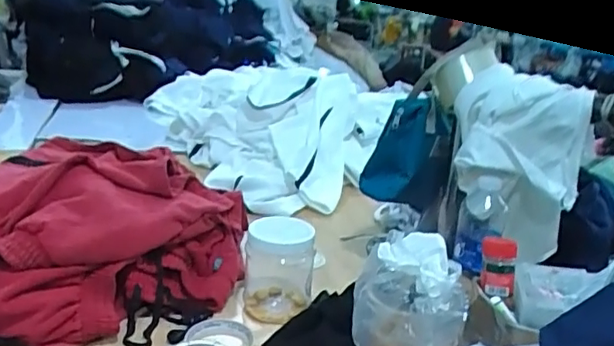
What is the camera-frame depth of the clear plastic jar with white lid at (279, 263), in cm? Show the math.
Edge pixels: (280, 216), (277, 324)
Physical size across the line of sight: about 15.4 cm
Apparent size = sqrt((280 - 277)^2 + (324 - 216)^2) = 108 px
Focal length: about 560 px
Depth = focal length * physical size / apparent size = 560 * 15.4 / 108 = 79.9 cm
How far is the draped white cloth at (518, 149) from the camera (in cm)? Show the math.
Edge pixels: (526, 74), (526, 263)
Physical size across the line of sight: about 27.2 cm
Apparent size = 263 - 74 = 189 px
Depth = focal length * physical size / apparent size = 560 * 27.2 / 189 = 80.6 cm
